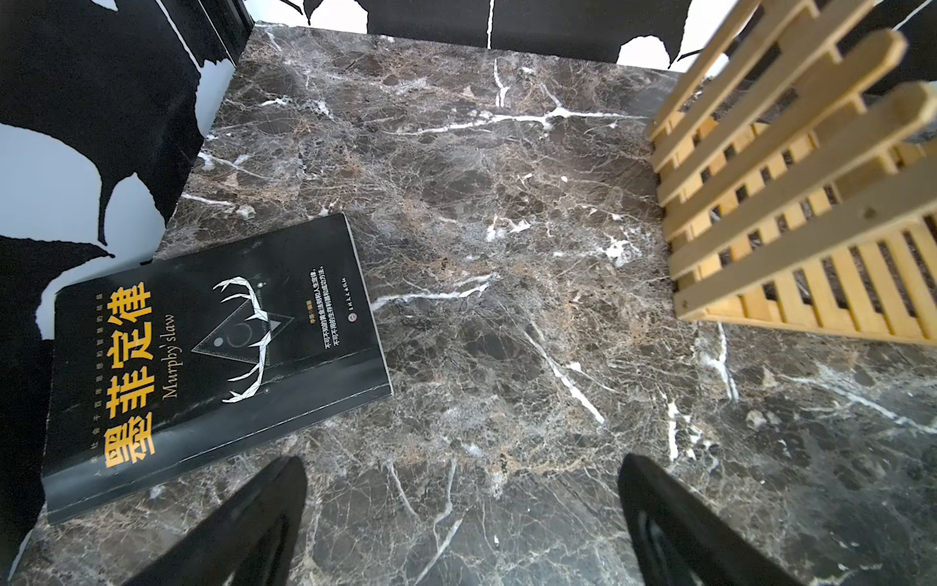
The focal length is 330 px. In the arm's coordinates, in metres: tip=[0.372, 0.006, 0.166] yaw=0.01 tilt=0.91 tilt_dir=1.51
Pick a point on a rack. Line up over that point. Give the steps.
Rack: at (791, 203)
Where the gripper would land: (442, 456)
Gap right in the picture ≈ 0.204 m
Gap up in the picture ≈ 0.129 m
Picture right, in the arm's axes = (cos(yaw), sin(yaw)) = (cos(0.01), sin(0.01)) = (1.000, 0.010)
Picture up, in the arm's axes = (-sin(yaw), cos(yaw)) = (-0.010, 1.000)
Move = gap right × picture right + gap up × picture up = 0.204 × (1.000, 0.010) + 0.129 × (-0.010, 1.000) = (0.203, 0.131) m
Goal = tip + move = (0.372, 0.006) + (0.203, 0.131) = (0.575, 0.137) m
Distance to move = √(0.203² + 0.131²) = 0.242 m
Lined up before moving (within 0.02 m)? 0.242 ≥ 0.02, so no
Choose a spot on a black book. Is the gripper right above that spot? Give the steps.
Black book: at (203, 355)
Where the gripper would land: (442, 456)
Gap right in the picture ≈ -0.171 m
Gap up in the picture ≈ 0.061 m
Picture right, in the arm's axes = (cos(yaw), sin(yaw)) = (cos(0.01), sin(0.01)) = (1.000, 0.010)
Picture up, in the arm's axes = (-sin(yaw), cos(yaw)) = (-0.010, 1.000)
Move = gap right × picture right + gap up × picture up = -0.171 × (1.000, 0.010) + 0.061 × (-0.010, 1.000) = (-0.172, 0.059) m
Goal = tip + move = (0.372, 0.006) + (-0.172, 0.059) = (0.200, 0.065) m
Distance to move = √((-0.172)² + 0.059²) = 0.182 m
Lined up (within 0.02 m)? 0.182 ≥ 0.02, so no
